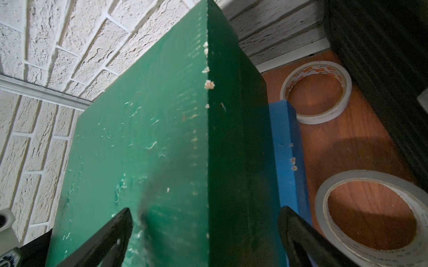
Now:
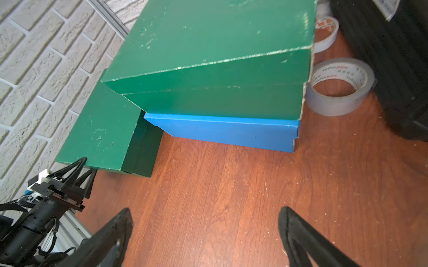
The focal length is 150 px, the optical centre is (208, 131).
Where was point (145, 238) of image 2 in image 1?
out of view
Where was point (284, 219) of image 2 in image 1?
on the gripper
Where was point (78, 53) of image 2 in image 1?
[58, 156]
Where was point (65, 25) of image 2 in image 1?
[35, 139]
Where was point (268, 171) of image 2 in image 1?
out of view
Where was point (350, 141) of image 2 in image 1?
out of view
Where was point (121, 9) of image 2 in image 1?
[83, 91]
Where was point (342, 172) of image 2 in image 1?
out of view
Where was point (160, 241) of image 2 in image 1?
out of view
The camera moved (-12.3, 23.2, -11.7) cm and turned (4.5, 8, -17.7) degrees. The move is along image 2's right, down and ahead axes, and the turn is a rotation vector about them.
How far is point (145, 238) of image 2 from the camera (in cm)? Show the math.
In image 1: out of view, so can't triangulate
Depth by eye ≈ 38.1 cm
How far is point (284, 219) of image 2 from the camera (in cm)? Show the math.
In image 1: it moves with the camera, so can't triangulate
Depth by eye ≈ 9.4 cm
